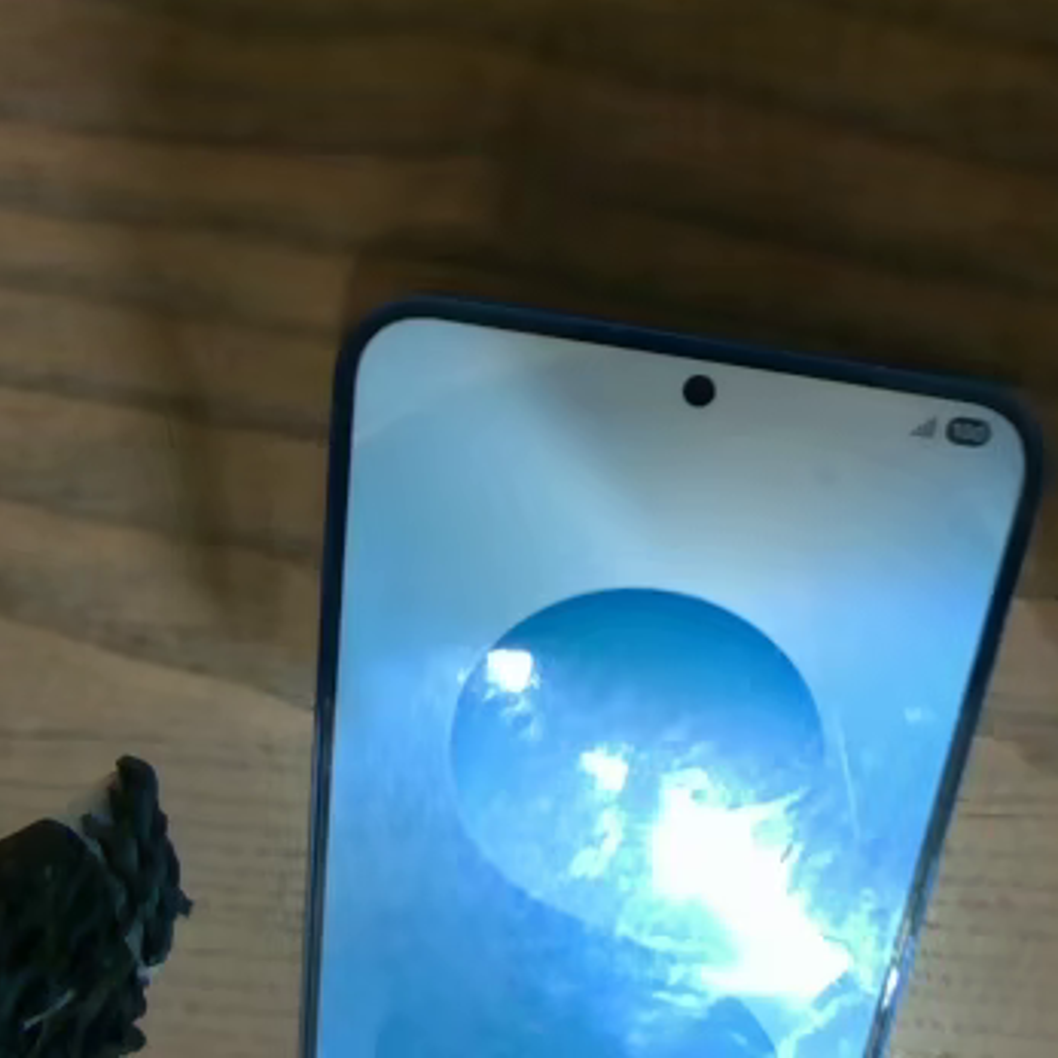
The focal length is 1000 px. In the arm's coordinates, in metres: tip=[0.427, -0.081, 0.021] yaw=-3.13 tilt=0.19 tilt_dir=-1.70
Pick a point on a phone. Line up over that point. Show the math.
Phone: at (675, 535)
Where the gripper would land: (648, 755)
Error right in the picture ~ 0.003 m
Error up in the picture ~ 0.027 m
Picture right, in the arm's axes = (cos(yaw), sin(yaw)) = (cos(-3.13), sin(-3.13)) = (-1.000, -0.012)
Picture up, in the arm's axes = (-sin(yaw), cos(yaw)) = (0.012, -1.000)
Move = error right * picture right + error up * picture up = 0.003 * (-1.000, -0.012) + 0.027 * (0.012, -1.000) = (-0.003, -0.027) m
New position = tip + move = (0.427, -0.081) + (-0.003, -0.027) = (0.424, -0.108) m
Distance to move = sqrt((-0.003)**2 + (-0.027)**2) = 0.027 m
Lined up before moving (within 0.02 m)? 0.027 >= 0.02, so no
